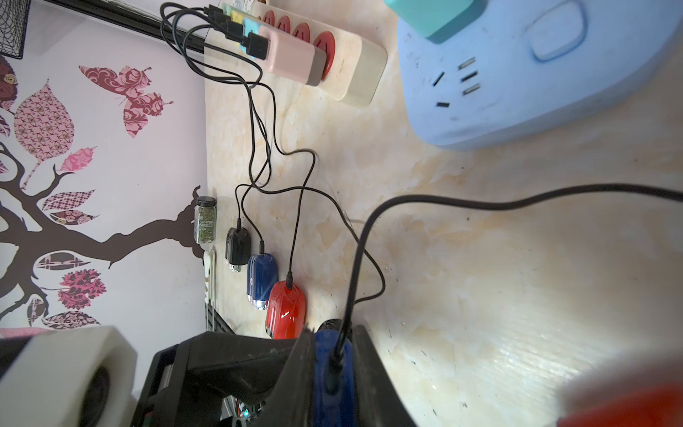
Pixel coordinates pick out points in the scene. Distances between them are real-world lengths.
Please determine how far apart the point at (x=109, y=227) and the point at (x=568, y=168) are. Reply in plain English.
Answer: Looks like 83.3cm.
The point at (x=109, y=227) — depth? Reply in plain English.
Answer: It's 60.1cm away.
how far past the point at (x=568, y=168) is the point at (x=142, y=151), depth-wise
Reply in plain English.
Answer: The gap is 53.6cm.
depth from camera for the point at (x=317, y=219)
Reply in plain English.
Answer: Around 27.0cm.
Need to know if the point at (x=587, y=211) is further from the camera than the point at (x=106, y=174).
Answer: No
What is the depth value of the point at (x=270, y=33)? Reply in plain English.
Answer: Close to 17.4cm.
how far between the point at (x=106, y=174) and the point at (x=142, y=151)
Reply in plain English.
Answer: About 9.7cm apart.
